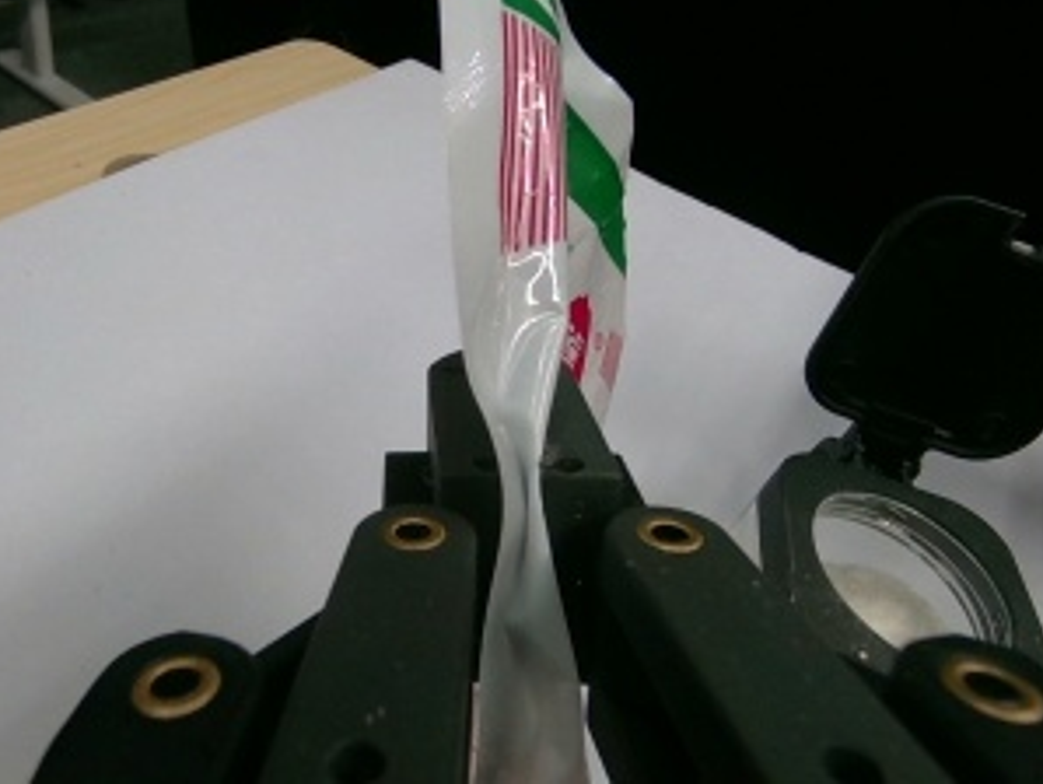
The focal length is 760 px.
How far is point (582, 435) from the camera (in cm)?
9.2
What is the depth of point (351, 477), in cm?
29.9
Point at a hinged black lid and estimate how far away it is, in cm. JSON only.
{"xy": [974, 320], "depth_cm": 21.8}
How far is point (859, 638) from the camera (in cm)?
19.1
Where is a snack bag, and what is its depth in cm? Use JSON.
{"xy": [537, 110], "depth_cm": 9.9}
